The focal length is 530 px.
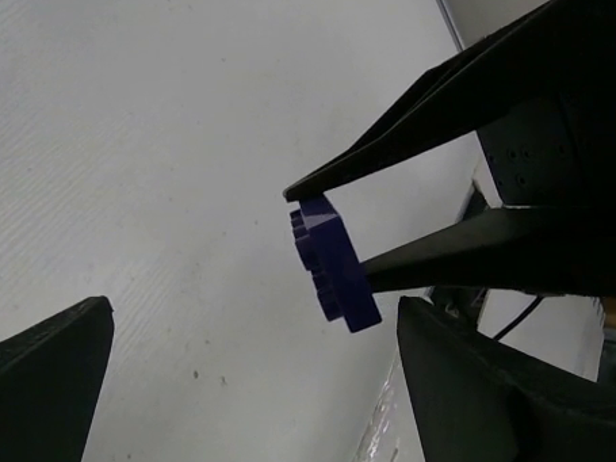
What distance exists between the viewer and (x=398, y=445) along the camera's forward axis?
21.75 inches

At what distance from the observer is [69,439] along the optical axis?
115mm

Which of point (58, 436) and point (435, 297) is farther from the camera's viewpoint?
point (435, 297)

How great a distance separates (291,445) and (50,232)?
266 mm

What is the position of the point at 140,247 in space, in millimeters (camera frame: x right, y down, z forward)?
(-113, 11, 348)

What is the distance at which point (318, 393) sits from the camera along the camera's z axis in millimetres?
472

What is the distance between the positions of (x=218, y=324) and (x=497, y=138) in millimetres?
262

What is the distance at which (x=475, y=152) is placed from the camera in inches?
29.66

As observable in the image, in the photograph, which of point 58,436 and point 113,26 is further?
point 113,26

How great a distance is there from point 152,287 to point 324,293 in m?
0.24

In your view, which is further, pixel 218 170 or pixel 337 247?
pixel 218 170

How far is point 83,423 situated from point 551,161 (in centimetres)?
15.4

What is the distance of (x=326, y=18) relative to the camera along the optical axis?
1.706 ft

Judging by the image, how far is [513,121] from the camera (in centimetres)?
17.9

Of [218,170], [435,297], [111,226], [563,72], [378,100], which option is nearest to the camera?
[563,72]

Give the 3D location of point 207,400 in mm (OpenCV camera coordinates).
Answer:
(-74, 124, 380)

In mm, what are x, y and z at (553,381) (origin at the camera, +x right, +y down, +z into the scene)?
(39, 24, 86)

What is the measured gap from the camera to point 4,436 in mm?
87

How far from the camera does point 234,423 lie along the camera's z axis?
1.304 feet

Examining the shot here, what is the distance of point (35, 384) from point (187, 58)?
1.091 ft

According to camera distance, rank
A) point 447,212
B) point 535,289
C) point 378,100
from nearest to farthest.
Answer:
point 535,289
point 378,100
point 447,212

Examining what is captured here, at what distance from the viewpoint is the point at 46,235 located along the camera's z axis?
0.989ft

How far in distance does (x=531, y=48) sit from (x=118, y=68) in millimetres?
287
